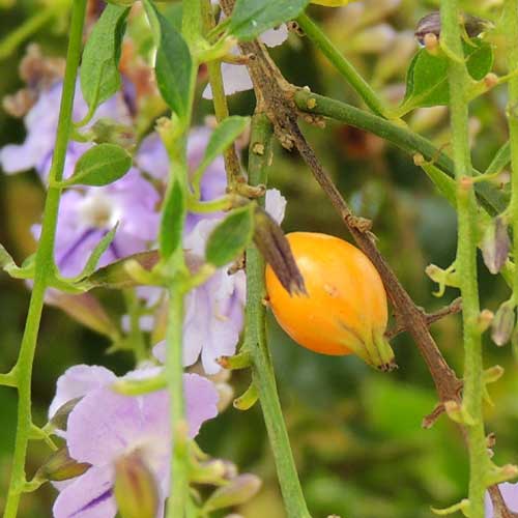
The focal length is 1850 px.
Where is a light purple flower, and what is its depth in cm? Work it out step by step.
Location: (216, 301)
Edges: (195, 362), (269, 190)
Size in the image = √((269 − 195)² + (362 − 190)²) = 187 px
True size ≈ 1.6 cm
Distance from the camera = focal length × true size / size in the image = 1850 × 1.6 / 187 = 15.8 cm
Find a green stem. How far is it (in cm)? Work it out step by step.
Location: (397, 139)
Edges: (297, 91), (505, 199)
Size in the image = √((505 − 297)² + (199 − 91)²) = 234 px
True size ≈ 1.8 cm
Distance from the camera = focal length × true size / size in the image = 1850 × 1.8 / 234 = 14.2 cm
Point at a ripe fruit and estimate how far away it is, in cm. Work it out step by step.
Location: (334, 300)
Edges: (287, 234), (383, 370)
Size in the image = √((383 − 287)² + (370 − 234)²) = 166 px
True size ≈ 1.2 cm
Distance from the camera = focal length × true size / size in the image = 1850 × 1.2 / 166 = 13.4 cm
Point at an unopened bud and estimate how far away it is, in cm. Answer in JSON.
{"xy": [278, 253], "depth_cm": 12.2}
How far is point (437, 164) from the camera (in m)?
0.14
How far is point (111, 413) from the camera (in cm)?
14.0
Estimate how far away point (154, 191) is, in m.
0.20
